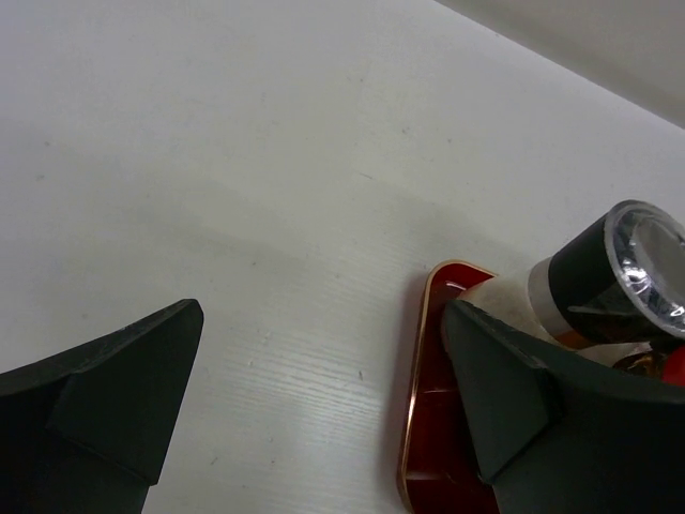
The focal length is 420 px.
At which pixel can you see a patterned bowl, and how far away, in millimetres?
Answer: I don't see any patterned bowl in this image.
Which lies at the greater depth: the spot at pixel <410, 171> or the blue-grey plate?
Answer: I can't find the blue-grey plate in this picture.
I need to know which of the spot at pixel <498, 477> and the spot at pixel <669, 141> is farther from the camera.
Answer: the spot at pixel <669, 141>
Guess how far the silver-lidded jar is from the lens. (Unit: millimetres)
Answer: ~163 millimeters
